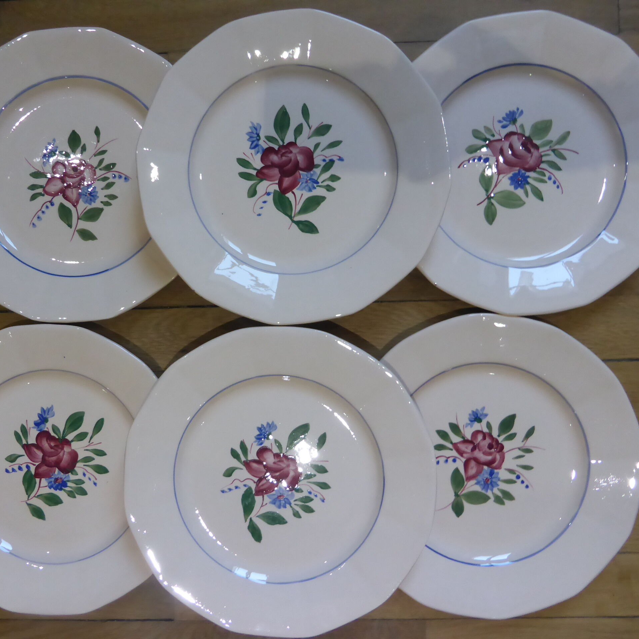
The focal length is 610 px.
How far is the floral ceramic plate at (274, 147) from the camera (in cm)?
48.2
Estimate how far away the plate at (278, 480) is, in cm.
48.3
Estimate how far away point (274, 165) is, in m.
0.469
